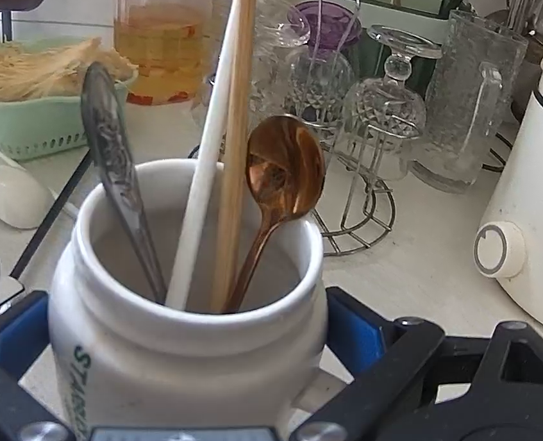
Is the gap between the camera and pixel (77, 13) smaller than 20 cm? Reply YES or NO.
NO

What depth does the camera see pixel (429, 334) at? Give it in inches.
about 3.6 in

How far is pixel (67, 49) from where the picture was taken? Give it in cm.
about 31.4 cm

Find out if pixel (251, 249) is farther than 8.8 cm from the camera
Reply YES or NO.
YES

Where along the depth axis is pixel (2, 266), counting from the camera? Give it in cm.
about 24.8 cm

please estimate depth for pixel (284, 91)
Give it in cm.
about 35.0 cm

